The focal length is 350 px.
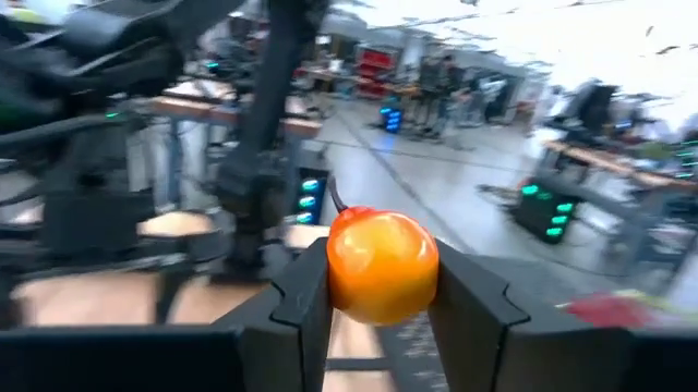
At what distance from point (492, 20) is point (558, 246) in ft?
11.390

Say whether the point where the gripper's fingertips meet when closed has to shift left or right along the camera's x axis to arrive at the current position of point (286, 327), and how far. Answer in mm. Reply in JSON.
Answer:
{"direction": "left", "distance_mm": 21}

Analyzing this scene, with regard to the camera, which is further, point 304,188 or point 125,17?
point 304,188

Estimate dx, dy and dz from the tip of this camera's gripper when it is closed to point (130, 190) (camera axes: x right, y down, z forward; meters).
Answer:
(-0.164, -0.022, 0.139)

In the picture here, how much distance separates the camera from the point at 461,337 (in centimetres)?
7.7

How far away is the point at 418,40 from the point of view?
5427 millimetres

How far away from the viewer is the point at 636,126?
10.257 feet

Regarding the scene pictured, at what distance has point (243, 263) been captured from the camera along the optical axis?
0.498 meters

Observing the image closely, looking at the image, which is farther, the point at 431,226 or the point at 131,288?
the point at 431,226

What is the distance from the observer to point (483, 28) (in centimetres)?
510.7

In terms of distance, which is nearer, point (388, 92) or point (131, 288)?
point (131, 288)

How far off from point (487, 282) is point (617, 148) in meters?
3.911

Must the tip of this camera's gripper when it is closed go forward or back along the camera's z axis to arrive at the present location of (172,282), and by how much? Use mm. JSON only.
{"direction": "forward", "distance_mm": 144}

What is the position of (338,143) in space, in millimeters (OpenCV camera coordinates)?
(-122, -706, 4962)

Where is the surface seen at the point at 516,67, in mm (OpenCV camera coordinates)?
(2577, -1934, 5371)

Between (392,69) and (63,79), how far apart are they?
19.196 feet

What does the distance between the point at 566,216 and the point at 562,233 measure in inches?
6.51

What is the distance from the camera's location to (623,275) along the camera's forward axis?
9.226 feet

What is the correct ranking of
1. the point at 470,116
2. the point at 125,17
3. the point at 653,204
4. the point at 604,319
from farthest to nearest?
the point at 470,116 > the point at 653,204 > the point at 125,17 > the point at 604,319

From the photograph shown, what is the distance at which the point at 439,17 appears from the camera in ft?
17.078

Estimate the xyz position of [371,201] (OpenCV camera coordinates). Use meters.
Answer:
(0.220, 0.067, 3.273)

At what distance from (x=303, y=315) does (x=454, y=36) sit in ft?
19.587

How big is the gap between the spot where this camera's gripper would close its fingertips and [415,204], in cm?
333.9

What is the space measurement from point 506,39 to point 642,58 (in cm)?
164.7

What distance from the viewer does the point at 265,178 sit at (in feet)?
1.473

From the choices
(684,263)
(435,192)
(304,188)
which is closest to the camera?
(304,188)

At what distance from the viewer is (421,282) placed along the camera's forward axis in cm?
8.6
